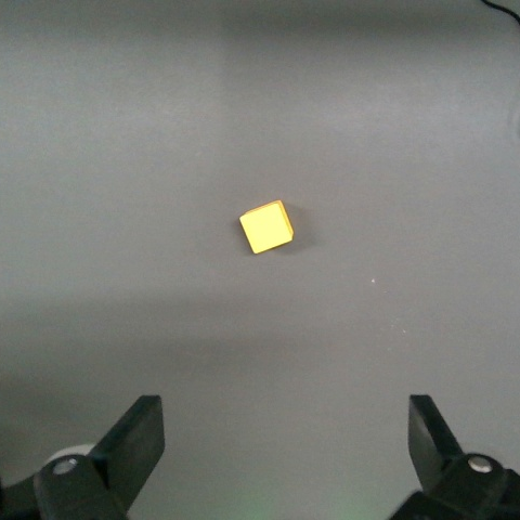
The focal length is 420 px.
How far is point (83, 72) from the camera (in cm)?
52.6
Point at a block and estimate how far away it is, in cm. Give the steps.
Location: (267, 226)
Opposite edges: (246, 235), (287, 219)
Apparent size = sqrt((287 - 246)^2 + (235 - 219)^2) = 44 px
Real size: about 5.5 cm
Depth = focal length * real size / apparent size = 420 * 5.5 / 44 = 52.5 cm
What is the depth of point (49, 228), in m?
0.568
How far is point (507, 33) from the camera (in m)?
0.510
